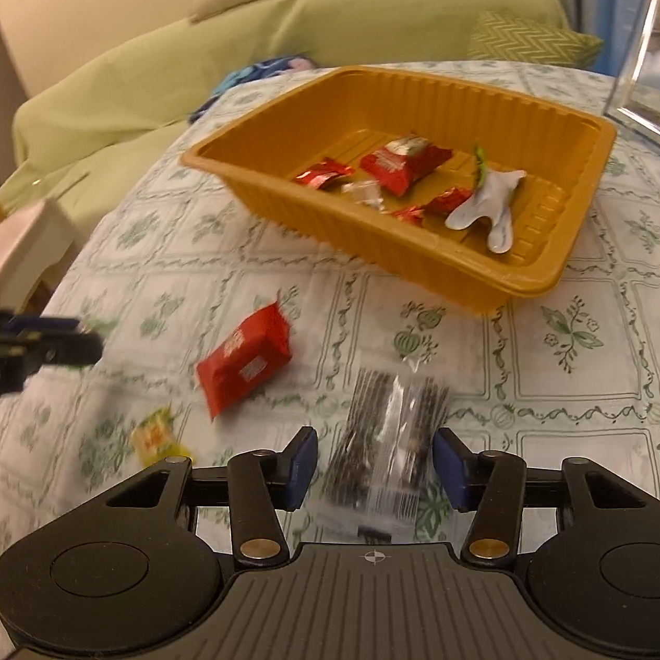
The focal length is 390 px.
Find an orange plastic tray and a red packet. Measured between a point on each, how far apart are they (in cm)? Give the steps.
Orange plastic tray: at (353, 110), depth ≈ 34.1 cm
Red packet: at (254, 350), depth ≈ 18.3 cm
Offset across the image ≈ 23.9 cm
Depth offset = 34.1 - 18.3 = 15.8 cm
Straight-line distance = √(offset across the image² + depth offset²) = √(23.9² + 15.8²) = 28.7 cm
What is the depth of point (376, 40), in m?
1.013
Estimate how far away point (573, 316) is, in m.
0.206
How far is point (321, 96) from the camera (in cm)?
31.3
